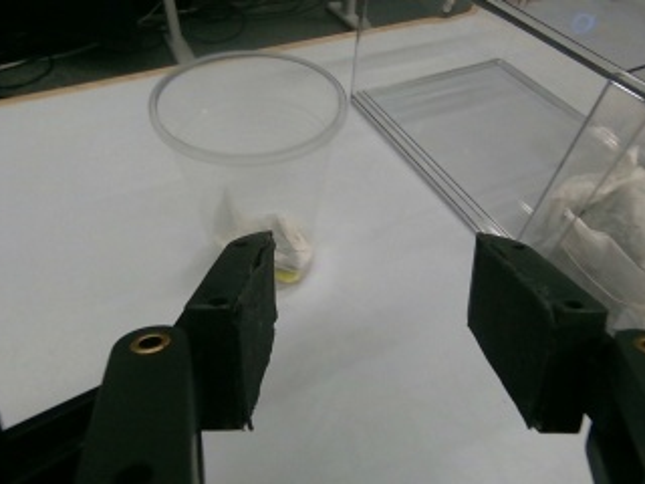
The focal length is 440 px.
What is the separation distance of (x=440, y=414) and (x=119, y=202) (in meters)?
0.202

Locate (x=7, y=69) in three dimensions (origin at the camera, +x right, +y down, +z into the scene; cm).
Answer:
(-104.1, -56.9, 145.4)

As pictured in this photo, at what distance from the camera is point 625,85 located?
148mm

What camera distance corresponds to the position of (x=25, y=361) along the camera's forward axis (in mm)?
189

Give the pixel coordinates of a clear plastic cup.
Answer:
[248, 152]

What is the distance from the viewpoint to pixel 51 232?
0.235 m

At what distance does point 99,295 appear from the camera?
0.212 metres

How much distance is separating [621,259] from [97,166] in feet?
0.933

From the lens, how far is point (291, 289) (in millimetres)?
219

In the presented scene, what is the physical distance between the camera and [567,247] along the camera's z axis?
20.6cm

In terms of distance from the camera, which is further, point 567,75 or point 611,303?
point 611,303

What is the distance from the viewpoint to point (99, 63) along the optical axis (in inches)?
59.50

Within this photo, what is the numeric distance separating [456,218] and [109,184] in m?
0.204

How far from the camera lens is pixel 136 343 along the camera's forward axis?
0.226 feet

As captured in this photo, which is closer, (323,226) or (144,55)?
(323,226)

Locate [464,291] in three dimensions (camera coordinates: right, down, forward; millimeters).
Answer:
(73, 25, 223)

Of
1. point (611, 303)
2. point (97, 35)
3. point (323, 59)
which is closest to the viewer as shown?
point (611, 303)

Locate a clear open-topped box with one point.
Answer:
(629, 182)

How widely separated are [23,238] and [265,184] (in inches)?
6.30
